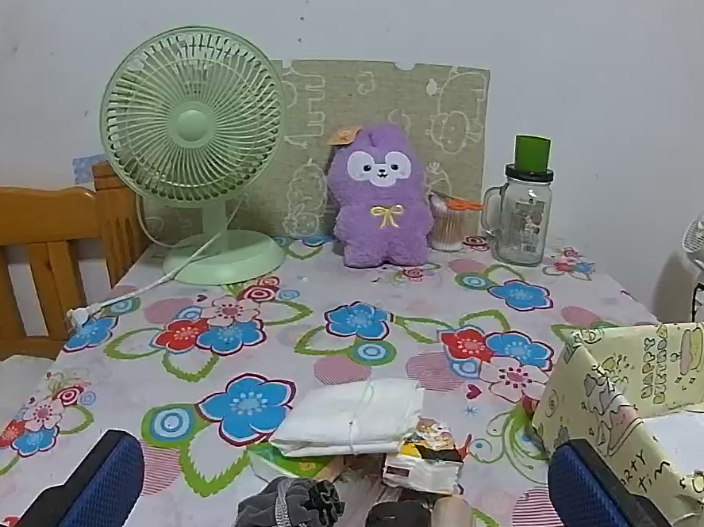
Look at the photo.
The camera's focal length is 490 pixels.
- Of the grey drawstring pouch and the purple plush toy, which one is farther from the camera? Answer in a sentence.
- My answer is the purple plush toy.
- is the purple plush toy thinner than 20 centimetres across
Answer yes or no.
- yes
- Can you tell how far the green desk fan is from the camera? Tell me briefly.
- 50.3 centimetres from the camera.
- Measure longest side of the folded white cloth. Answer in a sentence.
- My estimate is 9.1 centimetres.
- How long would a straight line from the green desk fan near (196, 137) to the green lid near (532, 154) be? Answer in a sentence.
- I get 45.2 centimetres.
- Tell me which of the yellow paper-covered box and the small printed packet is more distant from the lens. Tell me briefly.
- The yellow paper-covered box, I'd say.
